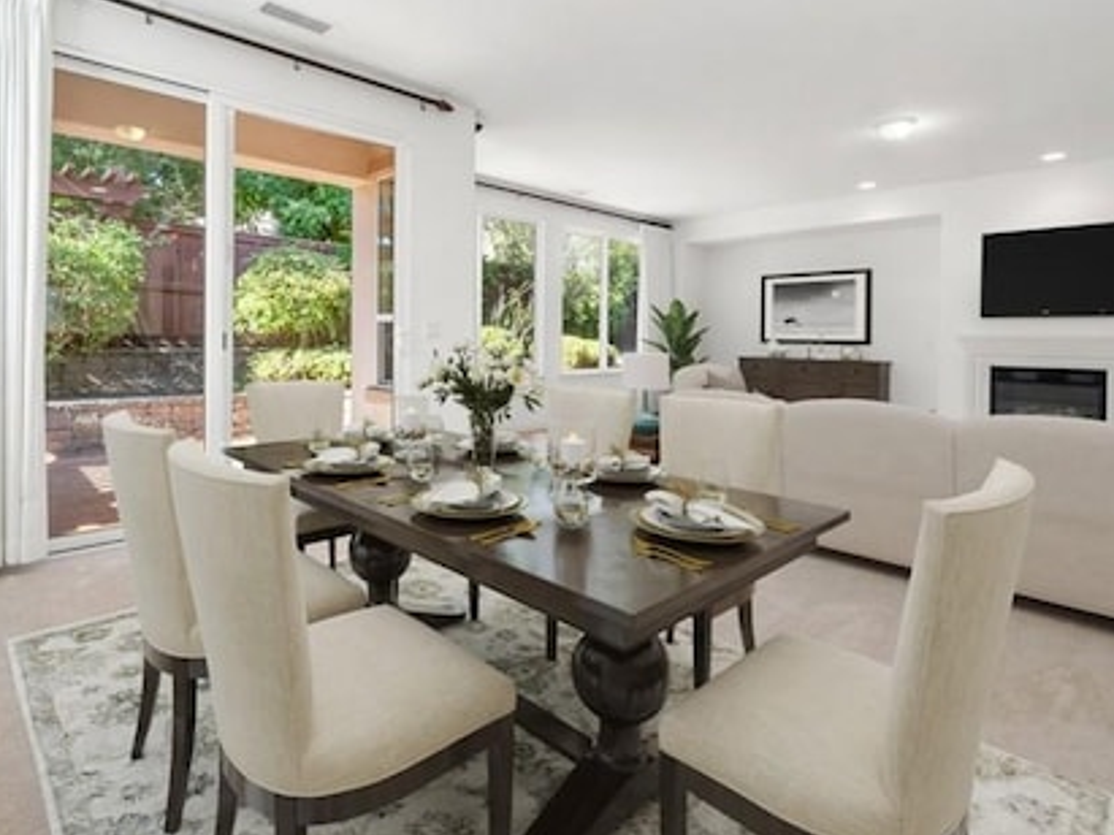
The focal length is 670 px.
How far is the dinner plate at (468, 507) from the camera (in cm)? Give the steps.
Edge pixels: (411, 507), (523, 504)
True span: about 27.3 cm
Span in the image = sqrt((523 - 411)^2 + (507 - 504)^2) = 112 px
Distance = focal length * true span / span in the image = 670 * 27.3 / 112 = 163.3 cm
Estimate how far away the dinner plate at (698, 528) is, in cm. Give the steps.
Edge pixels: (634, 521), (763, 531)
True span: about 28.4 cm
Span in the image = sqrt((763 - 634)^2 + (531 - 521)^2) = 129 px
Distance = focal length * true span / span in the image = 670 * 28.4 / 129 = 147.5 cm
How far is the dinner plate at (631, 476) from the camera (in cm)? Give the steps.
Edge pixels: (594, 473), (661, 476)
True span: about 20.4 cm
Span in the image = sqrt((661 - 594)^2 + (476 - 473)^2) = 67 px
Distance = focal length * true span / span in the image = 670 * 20.4 / 67 = 204.0 cm
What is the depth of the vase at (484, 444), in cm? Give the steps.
Edge pixels: (483, 412), (483, 469)
True span: about 18.2 cm
Span in the image = 469 - 412 = 57 px
Distance = focal length * true span / span in the image = 670 * 18.2 / 57 = 213.9 cm
